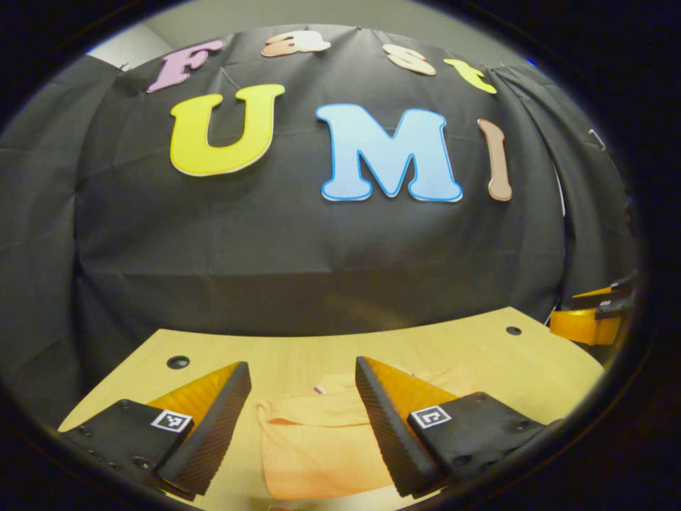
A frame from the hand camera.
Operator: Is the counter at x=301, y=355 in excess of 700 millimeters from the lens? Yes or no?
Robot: no
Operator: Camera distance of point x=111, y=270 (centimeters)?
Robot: 42.0 centimeters
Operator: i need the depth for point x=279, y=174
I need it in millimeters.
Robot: 458 millimeters
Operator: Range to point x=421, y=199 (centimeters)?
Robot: 50.3 centimeters
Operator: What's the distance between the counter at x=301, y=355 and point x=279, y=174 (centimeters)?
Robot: 45.1 centimeters
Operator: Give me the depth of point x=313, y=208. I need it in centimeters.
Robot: 48.8 centimeters
